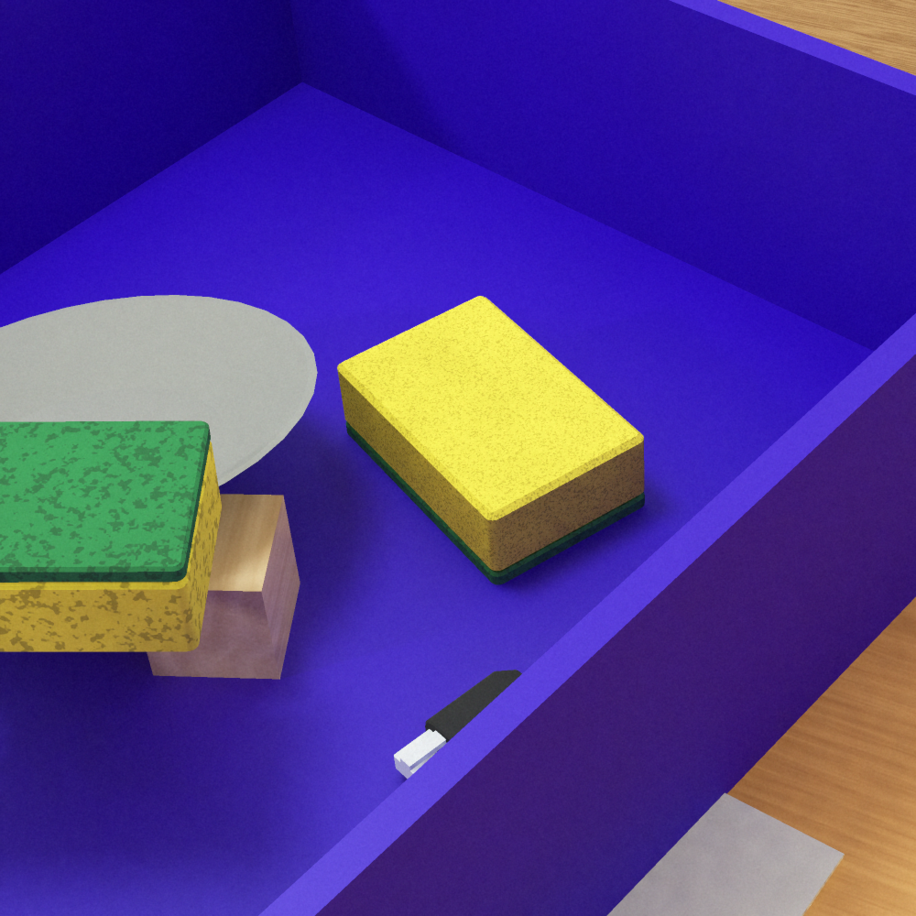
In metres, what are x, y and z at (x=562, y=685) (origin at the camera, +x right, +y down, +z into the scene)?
(0.026, 0.057, 0.497)

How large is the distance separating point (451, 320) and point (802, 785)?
0.721 feet

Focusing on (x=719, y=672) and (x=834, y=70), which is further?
(x=834, y=70)

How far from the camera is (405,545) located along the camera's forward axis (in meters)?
0.697

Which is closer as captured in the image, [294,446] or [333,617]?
[333,617]

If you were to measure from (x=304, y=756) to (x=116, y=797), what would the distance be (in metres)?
0.060

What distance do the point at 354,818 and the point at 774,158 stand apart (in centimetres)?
29.1

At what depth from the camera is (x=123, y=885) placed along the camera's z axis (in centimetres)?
60.3

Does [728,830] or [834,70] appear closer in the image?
[728,830]

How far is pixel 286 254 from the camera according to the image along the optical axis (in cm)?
82.3

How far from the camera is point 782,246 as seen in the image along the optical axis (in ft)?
2.477

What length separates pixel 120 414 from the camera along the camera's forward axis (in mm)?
705

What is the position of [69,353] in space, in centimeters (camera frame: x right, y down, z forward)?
(-14.3, -3.8, 73.0)

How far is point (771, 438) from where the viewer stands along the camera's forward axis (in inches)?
28.45

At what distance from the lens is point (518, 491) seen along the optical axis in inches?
26.13

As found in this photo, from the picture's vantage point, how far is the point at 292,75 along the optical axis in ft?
2.982

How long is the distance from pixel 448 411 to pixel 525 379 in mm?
31
